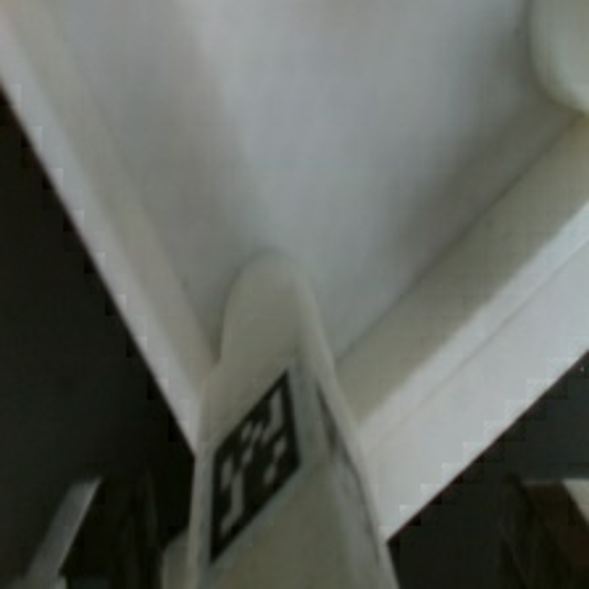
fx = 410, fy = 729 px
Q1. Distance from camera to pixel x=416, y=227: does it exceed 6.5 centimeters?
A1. yes

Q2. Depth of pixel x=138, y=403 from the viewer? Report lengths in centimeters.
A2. about 14.4 centimeters

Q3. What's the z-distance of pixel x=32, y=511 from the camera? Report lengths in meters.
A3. about 0.149 meters

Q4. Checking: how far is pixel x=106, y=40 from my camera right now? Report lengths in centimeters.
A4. about 11.7 centimeters

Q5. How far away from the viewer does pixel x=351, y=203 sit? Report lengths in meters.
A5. about 0.137 meters

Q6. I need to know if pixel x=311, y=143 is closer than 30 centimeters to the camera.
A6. yes

